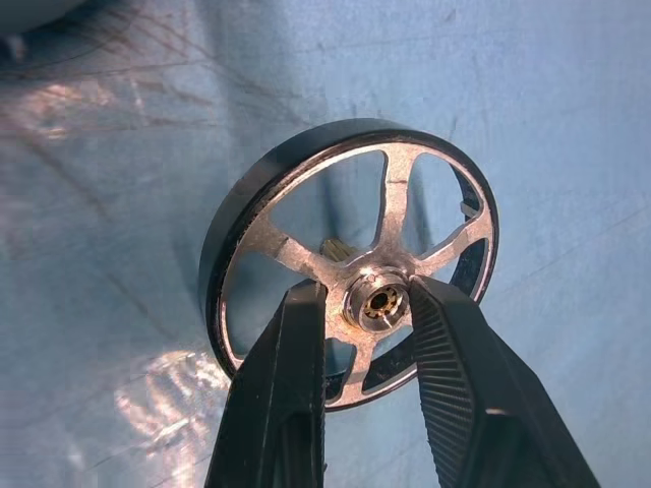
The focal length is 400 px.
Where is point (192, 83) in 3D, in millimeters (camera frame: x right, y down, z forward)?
(-34, -42, 103)

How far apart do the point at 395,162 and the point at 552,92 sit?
0.459ft

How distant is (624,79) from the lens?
0.704 feet

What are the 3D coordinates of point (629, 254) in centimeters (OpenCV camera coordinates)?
(20.5, 0.6, 26.8)

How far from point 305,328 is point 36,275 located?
66 millimetres

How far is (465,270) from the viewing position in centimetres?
12.0

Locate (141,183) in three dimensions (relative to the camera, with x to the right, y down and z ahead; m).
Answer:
(-0.046, -0.016, 0.100)

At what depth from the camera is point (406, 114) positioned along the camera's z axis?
14.1 centimetres

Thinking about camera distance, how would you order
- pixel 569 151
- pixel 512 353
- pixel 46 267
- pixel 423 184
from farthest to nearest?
pixel 569 151, pixel 423 184, pixel 46 267, pixel 512 353

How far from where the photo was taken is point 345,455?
0.160m

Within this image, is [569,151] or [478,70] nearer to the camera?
[478,70]

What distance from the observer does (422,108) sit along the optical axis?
0.474ft

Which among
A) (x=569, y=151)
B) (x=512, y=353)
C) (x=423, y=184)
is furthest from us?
(x=569, y=151)

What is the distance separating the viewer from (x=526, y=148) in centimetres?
18.2

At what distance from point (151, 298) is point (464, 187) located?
8.9 cm

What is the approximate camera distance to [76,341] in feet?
0.330

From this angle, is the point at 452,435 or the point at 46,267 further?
the point at 46,267

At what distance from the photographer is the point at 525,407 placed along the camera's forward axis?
0.061 meters

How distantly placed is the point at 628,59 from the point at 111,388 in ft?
0.923

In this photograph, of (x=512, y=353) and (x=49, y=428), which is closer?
(x=512, y=353)

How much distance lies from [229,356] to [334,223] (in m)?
0.056

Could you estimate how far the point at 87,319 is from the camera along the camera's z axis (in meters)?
0.101

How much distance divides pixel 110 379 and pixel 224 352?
0.038m
